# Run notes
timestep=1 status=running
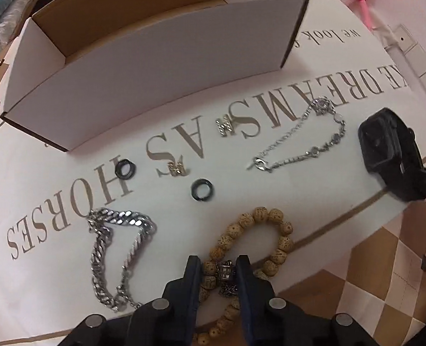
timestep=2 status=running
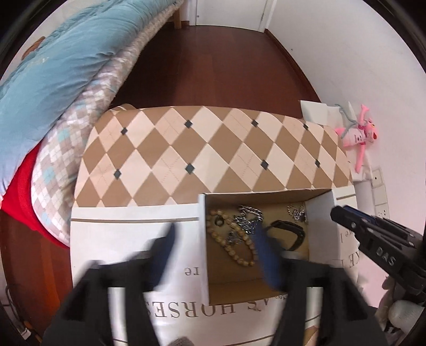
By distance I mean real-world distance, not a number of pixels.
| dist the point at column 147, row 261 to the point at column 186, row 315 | 19.7 cm |
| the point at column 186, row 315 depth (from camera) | 17.7 cm |
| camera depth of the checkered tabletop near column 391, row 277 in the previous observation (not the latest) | 11.5 cm |
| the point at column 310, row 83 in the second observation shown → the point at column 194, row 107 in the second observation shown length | 119.4 cm |
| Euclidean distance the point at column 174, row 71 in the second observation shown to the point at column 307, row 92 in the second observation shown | 102.1 cm |
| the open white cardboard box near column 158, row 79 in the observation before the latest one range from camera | 12.2 cm |
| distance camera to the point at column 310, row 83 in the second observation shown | 93.8 cm |
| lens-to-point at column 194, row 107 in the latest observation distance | 28.4 cm |
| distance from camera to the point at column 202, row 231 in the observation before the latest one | 12.8 cm |
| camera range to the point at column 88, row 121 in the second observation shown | 27.5 cm |
